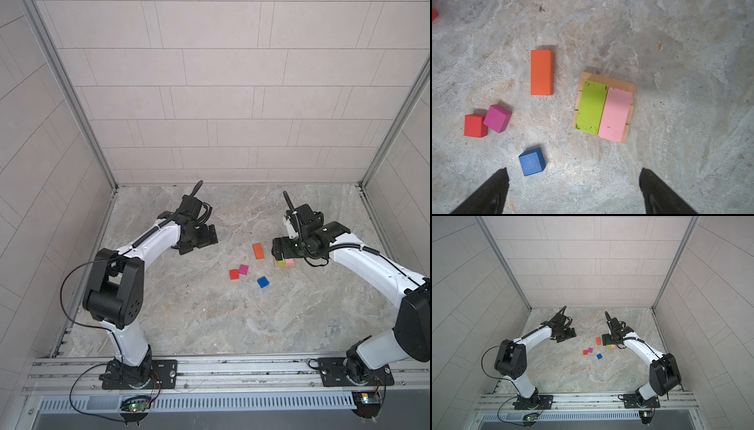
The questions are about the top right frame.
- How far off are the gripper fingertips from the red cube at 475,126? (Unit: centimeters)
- 19.7 centimeters in a straight line.
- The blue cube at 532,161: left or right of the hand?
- Easy: left.
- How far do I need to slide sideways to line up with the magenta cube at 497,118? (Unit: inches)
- For the magenta cube at 497,118: 4.3 inches to the left.
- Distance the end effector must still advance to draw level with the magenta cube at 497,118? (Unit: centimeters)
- 11.9 centimeters forward.
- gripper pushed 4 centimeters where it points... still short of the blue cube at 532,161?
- yes
